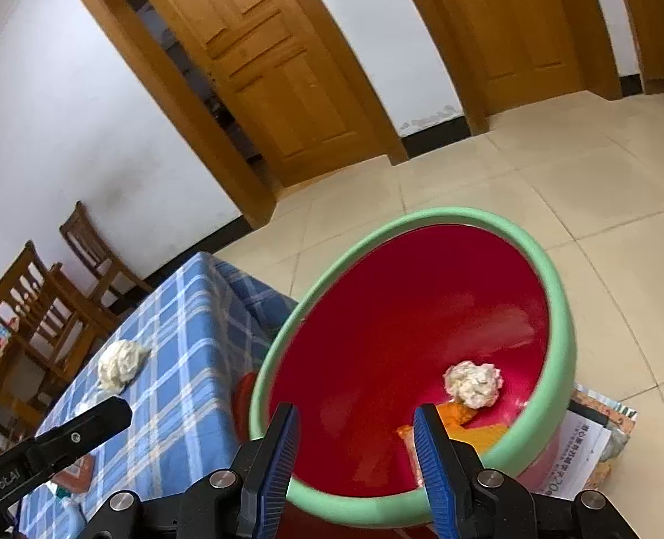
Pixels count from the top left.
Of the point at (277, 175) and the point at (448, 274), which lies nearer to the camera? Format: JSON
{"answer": "point at (448, 274)"}
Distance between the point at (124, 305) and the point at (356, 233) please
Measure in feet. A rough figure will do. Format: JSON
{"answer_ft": 7}
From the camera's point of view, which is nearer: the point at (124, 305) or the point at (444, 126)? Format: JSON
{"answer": "point at (444, 126)"}
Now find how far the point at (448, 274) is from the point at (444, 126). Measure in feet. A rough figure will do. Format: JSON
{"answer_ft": 5}
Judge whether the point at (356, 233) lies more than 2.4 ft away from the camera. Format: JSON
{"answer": true}
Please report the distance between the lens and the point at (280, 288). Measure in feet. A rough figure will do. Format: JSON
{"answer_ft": 5}
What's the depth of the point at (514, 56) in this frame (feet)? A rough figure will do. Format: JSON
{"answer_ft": 5}
